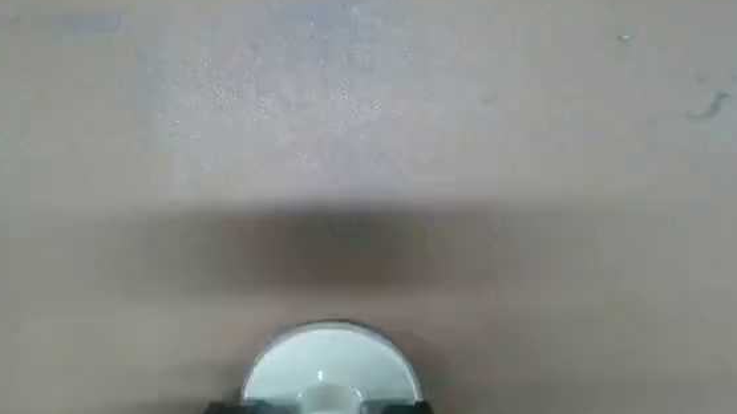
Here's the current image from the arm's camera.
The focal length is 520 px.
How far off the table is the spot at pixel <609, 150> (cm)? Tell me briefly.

Its height is 0.0 cm.

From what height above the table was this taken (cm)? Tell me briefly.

The camera is at 17.0 cm.

